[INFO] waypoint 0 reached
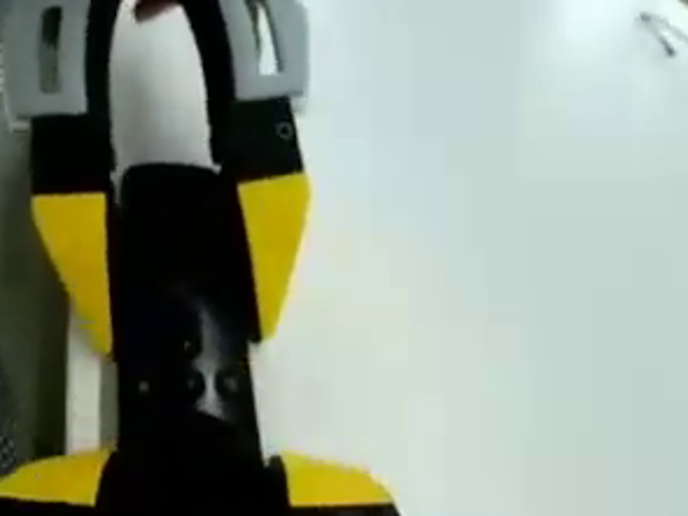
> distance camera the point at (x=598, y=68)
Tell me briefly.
Close to 36.9 cm.
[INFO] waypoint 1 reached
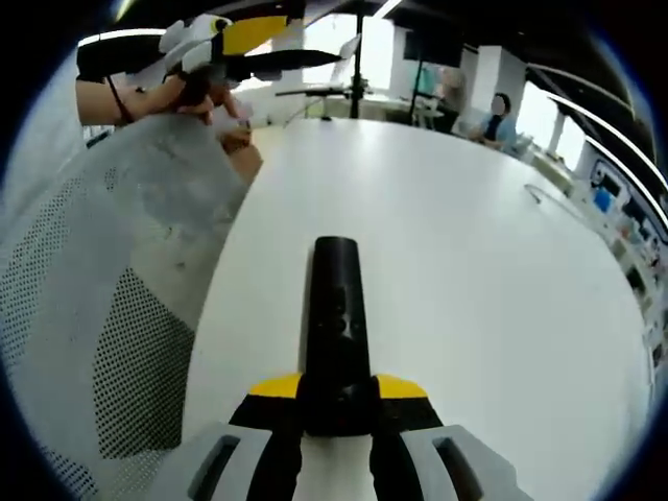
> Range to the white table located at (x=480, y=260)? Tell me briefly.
I'd say 20.3 cm.
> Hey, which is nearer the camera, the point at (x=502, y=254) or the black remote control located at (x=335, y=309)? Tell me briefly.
Pretty sure it's the black remote control located at (x=335, y=309).
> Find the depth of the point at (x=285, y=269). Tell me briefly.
Depth: 18.2 cm.
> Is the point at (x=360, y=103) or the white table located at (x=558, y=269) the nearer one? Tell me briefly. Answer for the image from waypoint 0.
The nearer one is the white table located at (x=558, y=269).
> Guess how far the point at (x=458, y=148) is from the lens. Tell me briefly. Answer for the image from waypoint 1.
About 53.3 cm.
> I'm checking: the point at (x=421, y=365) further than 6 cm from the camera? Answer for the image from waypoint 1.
Yes
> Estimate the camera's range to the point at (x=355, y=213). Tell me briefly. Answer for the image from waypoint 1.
Roughly 24.1 cm from the viewpoint.
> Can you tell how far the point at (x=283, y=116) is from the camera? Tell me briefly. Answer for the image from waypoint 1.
319.4 cm, roughly.
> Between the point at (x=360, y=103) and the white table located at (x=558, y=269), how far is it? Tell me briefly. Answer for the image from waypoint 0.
My estimate is 12.6 cm.
